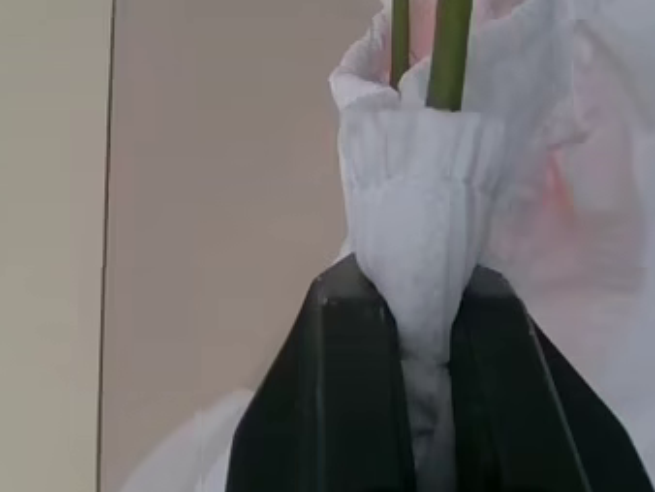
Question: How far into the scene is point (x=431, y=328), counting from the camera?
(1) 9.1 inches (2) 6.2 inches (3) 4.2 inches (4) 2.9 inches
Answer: (4)

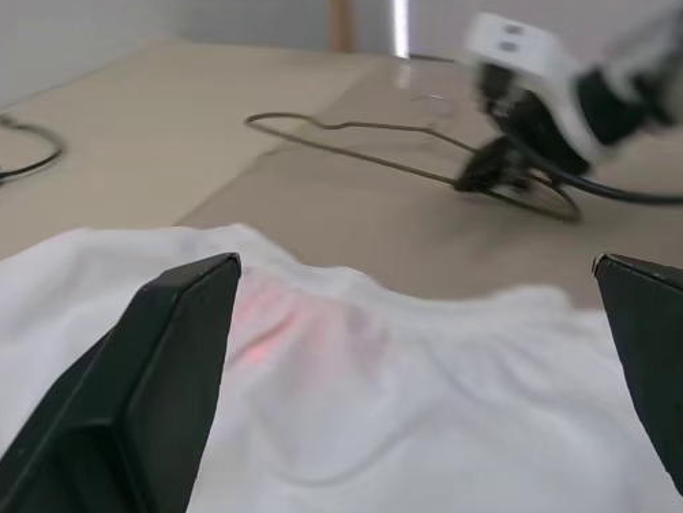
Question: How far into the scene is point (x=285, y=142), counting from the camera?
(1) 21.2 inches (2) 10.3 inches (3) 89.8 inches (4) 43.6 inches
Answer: (1)

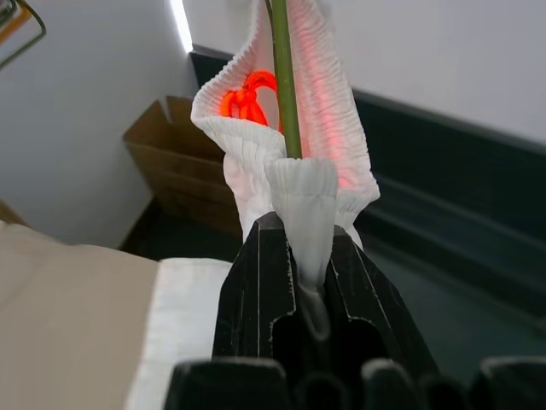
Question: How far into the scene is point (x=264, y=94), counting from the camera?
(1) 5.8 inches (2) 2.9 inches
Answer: (1)

